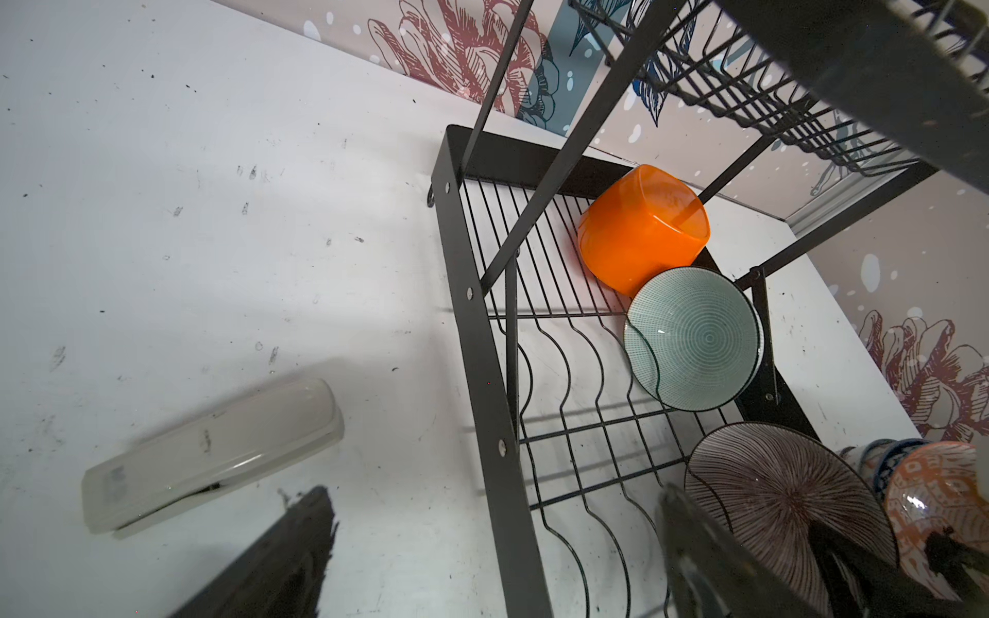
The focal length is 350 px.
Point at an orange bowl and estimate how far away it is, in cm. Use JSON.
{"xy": [644, 230], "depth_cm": 31.1}
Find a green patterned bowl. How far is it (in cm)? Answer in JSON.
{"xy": [692, 327], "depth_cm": 30.7}
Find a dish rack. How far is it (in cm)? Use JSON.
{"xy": [582, 445], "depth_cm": 27.8}
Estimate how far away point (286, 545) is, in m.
0.074
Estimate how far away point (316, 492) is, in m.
0.088
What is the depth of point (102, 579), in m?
0.155
